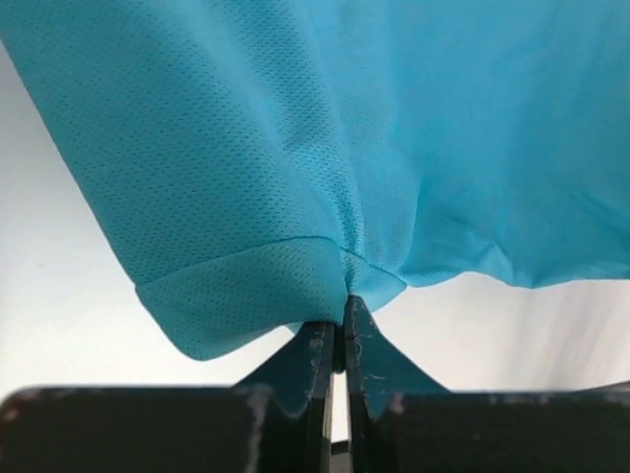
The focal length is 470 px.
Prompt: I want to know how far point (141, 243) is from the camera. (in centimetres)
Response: That's 12.6 centimetres.

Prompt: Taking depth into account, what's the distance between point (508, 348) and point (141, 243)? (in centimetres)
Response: I get 43.0 centimetres.

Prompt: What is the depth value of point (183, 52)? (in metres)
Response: 0.118 metres or so.

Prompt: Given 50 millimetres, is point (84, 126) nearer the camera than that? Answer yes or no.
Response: no

